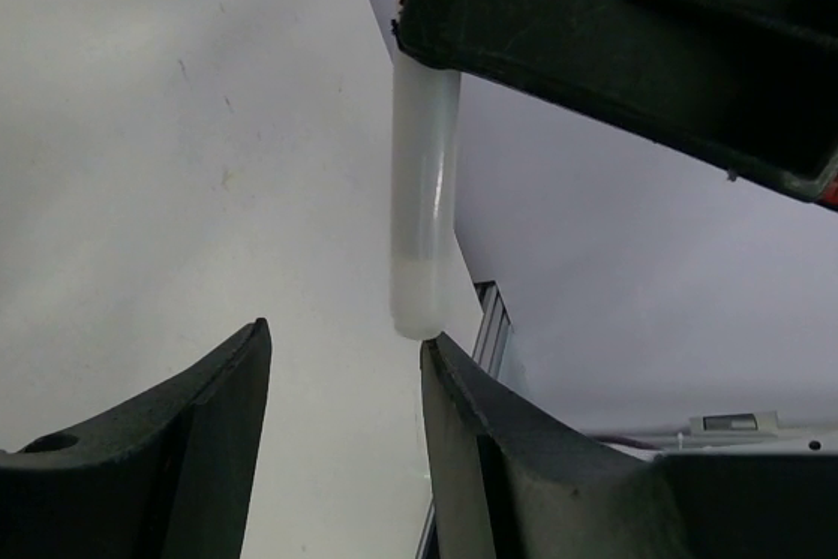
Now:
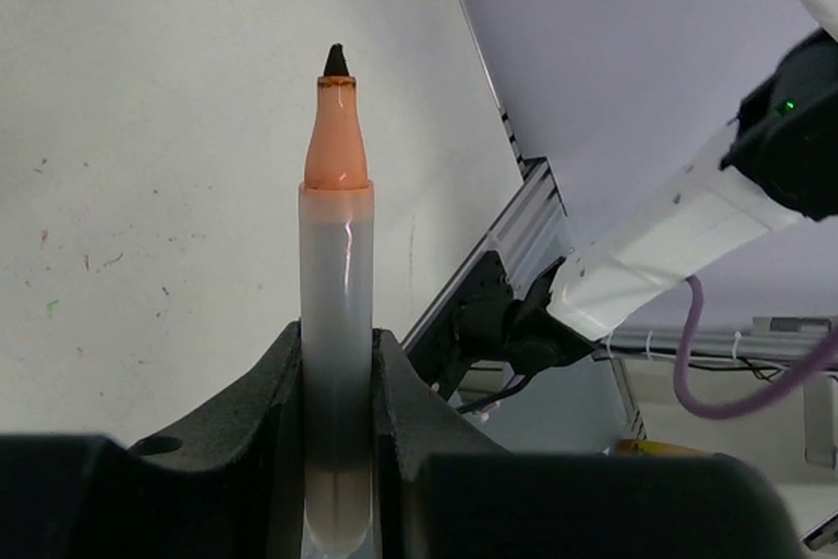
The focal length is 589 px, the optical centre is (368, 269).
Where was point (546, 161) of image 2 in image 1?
[495, 284]
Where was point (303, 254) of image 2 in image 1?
moved
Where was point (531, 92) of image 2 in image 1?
[483, 222]
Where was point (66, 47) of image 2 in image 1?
[82, 329]
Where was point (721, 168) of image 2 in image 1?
moved
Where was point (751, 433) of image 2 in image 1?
hidden
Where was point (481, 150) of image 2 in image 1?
[452, 293]
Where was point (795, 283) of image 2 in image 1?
[727, 388]
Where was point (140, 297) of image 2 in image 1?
out of view
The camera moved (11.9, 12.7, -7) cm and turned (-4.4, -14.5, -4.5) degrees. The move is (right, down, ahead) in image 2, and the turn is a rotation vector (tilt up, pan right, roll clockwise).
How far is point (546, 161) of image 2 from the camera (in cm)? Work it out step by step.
In image 1: (495, 284)
Lens distortion: small
With the camera's turn undone = (495, 284) rotated by (4.4, 14.5, 4.5) degrees = (664, 255)
Parallax in x = 664 - 546 = 118 px
Pixels from centre = 664 - 368 = 296 px
Depth = (focal length · move right - pixels from centre · move ahead) / parallax = (589 · 11.9 - 296 · (-7)) / 118 = (7009.1 - (-2072)) / 118 = 9081.1 / 118 = 77.0 cm
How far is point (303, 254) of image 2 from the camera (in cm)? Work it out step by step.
In image 1: it moved, so can't triangulate
Estimated depth ≈ 11.1 cm
